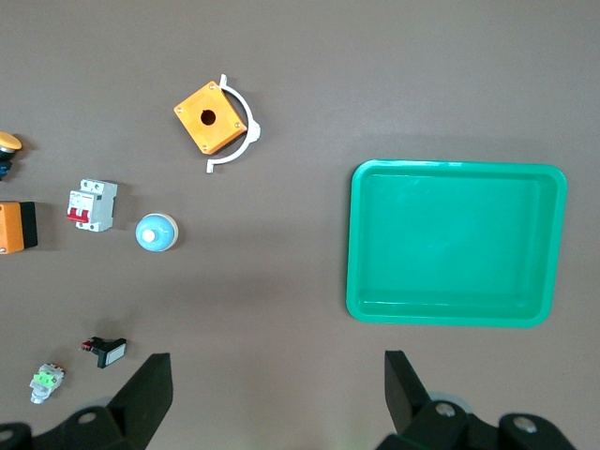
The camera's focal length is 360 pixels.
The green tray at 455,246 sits 24 inches from the camera.
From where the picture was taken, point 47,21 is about 22 inches away.
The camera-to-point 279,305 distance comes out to 25 inches.
